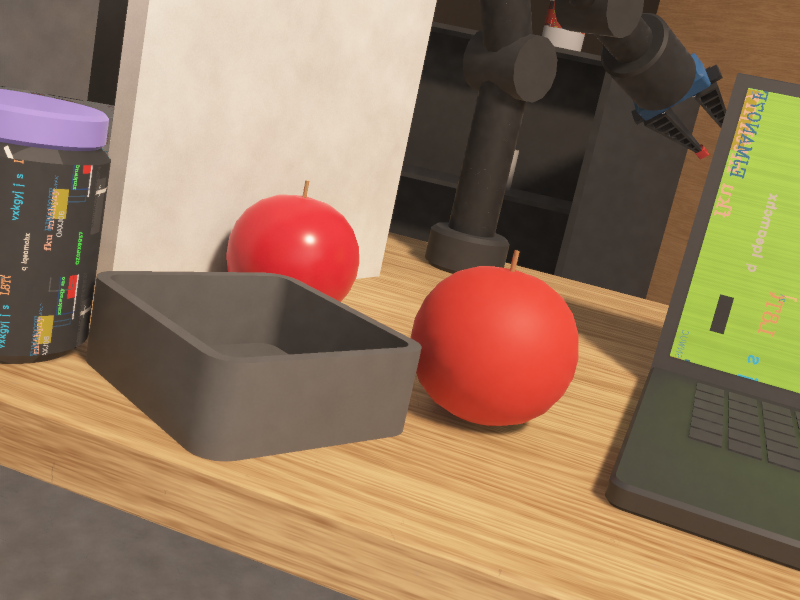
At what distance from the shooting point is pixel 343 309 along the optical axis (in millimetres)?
441

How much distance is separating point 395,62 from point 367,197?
0.323ft

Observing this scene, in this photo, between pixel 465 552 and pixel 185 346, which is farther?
pixel 185 346

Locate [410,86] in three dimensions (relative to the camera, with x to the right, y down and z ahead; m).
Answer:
(0.008, -0.158, 0.671)

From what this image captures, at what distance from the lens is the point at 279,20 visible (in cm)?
53.8

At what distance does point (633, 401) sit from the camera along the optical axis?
0.531 metres

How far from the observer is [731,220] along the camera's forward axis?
1.867ft

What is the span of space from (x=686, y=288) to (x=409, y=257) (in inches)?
11.79

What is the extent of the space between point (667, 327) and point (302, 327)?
24.4 centimetres

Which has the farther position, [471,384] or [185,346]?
[471,384]

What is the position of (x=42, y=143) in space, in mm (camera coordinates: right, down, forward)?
(-146, -64, 369)

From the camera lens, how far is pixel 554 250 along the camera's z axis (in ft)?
6.976

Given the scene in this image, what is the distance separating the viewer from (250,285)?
46.7cm

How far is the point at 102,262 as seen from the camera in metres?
0.496

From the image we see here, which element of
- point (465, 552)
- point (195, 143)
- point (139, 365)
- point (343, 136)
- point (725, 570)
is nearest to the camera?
point (465, 552)

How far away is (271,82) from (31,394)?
258mm

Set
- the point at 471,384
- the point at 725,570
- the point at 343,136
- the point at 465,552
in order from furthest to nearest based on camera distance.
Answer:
the point at 343,136 → the point at 471,384 → the point at 725,570 → the point at 465,552

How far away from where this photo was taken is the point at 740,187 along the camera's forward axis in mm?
570

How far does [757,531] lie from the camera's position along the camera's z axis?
359mm

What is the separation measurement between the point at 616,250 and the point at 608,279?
5.7cm

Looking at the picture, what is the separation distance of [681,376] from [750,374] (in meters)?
0.041

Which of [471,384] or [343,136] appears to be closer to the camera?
[471,384]

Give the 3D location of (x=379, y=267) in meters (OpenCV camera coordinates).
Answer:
(-0.016, -0.025, 0.711)
